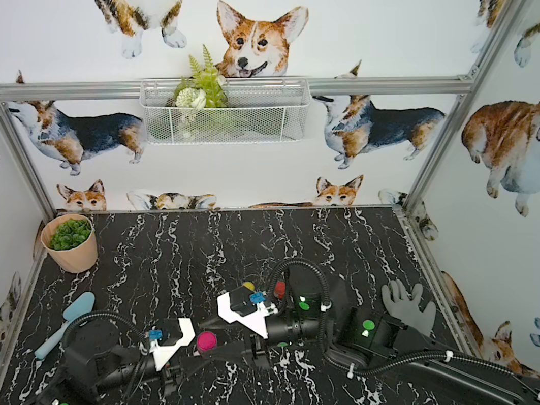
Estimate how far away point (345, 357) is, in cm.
50.9
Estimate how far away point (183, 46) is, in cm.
89.5
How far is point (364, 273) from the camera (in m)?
1.080
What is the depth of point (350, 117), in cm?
105.1
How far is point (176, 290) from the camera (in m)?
1.049
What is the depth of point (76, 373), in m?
0.526
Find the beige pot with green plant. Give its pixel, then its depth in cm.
(68, 239), 101.7 cm
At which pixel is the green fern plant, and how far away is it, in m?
(203, 89), 0.839 m
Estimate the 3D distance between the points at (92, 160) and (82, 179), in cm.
8.9
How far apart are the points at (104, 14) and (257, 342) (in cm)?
77.3
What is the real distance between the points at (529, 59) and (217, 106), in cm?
67.6
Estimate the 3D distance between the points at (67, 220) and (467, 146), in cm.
110.6
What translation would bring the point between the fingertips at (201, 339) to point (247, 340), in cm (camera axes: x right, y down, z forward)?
6.9, -1.2, -5.5
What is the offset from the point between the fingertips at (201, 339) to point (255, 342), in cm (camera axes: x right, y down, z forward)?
8.1, -0.9, -5.2
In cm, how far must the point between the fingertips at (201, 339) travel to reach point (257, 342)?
10.0
